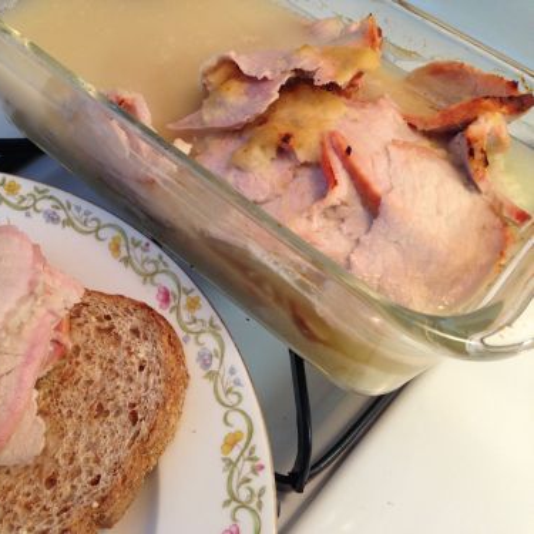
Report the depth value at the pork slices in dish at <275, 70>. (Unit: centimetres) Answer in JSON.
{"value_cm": 47.2}
